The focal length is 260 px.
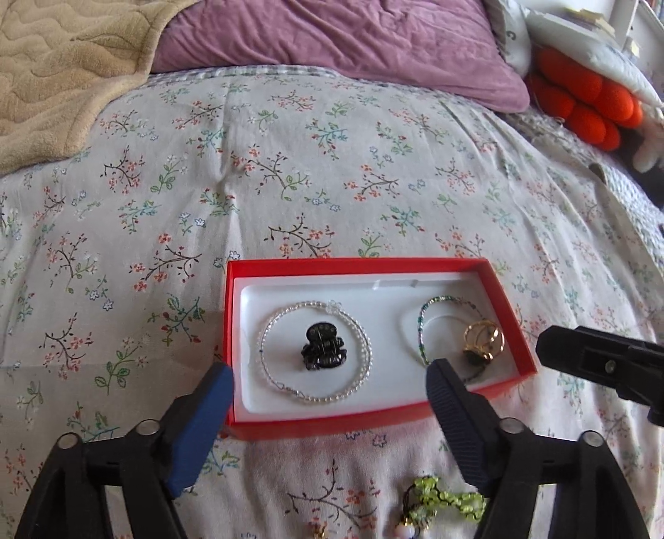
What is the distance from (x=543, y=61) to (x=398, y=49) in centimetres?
48.9

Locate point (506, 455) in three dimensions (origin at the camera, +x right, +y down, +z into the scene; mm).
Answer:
(46, 47, 61)

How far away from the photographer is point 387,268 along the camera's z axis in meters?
0.197

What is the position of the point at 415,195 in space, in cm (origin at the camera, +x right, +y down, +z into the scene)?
(8.8, -8.9, 31.0)

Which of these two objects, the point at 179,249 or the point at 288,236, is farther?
the point at 288,236

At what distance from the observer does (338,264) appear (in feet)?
0.609

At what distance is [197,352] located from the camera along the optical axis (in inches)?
7.27

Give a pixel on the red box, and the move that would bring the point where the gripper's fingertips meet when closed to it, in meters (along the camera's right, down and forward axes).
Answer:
(316, 427), offset (-0.008, 0.040, 0.008)

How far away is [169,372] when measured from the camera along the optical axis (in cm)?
17.0

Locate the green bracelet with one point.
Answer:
(423, 328)

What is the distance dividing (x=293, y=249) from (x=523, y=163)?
369 mm

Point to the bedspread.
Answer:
(332, 174)

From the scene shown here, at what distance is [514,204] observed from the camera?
0.334 metres

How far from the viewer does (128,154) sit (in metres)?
0.263

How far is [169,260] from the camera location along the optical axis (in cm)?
21.7

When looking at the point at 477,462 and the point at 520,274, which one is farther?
the point at 520,274

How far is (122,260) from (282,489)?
21.2 centimetres

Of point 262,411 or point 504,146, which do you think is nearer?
point 262,411

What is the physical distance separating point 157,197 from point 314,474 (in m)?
0.280

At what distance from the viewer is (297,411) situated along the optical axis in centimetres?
14.5
